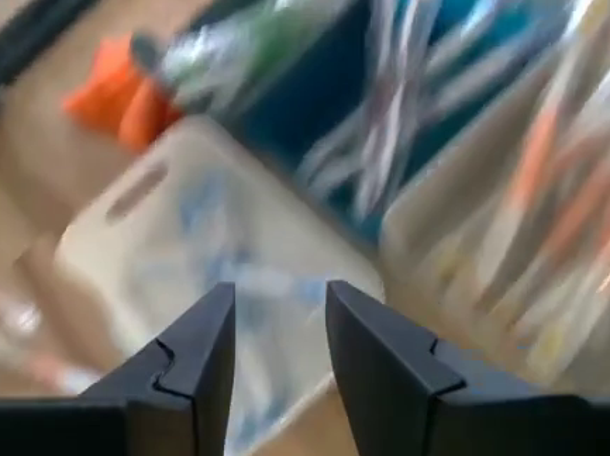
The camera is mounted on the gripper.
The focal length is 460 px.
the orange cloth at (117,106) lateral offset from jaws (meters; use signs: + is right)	-0.136
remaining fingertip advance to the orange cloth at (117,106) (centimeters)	36.0
